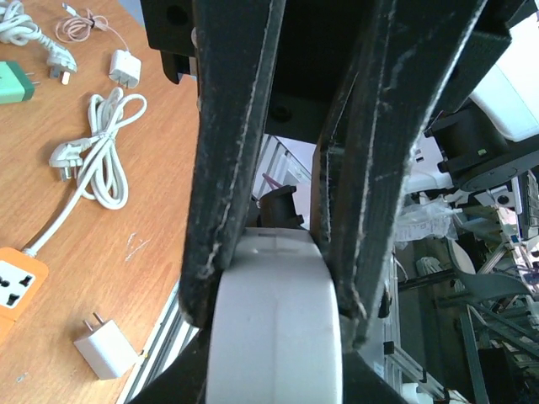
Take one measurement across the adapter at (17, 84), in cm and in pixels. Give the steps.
True span ≈ 4.6 cm
Opposite edges: (17, 62), (17, 102)
Span in pixels = 102 − 62 = 40 px
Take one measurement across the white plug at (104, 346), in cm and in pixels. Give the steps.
True span ≈ 6.5 cm
Opposite edges: (85, 321), (124, 373)
Span in pixels = √((124 − 85)² + (373 − 321)²) = 65 px
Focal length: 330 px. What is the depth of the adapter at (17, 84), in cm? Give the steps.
Depth = focal length × true span / span in pixels = 330 × 4.6 / 40 = 37.9 cm
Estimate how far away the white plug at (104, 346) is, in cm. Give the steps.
Depth = focal length × true span / span in pixels = 330 × 6.5 / 65 = 33.0 cm
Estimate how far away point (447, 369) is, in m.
3.013
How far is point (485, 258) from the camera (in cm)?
363.2
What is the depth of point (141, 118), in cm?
52.2
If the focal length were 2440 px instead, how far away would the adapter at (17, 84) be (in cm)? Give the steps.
Depth = focal length × true span / span in pixels = 2440 × 4.6 / 40 = 280.6 cm
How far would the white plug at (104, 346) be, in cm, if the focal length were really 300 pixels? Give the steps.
Depth = focal length × true span / span in pixels = 300 × 6.5 / 65 = 30.0 cm
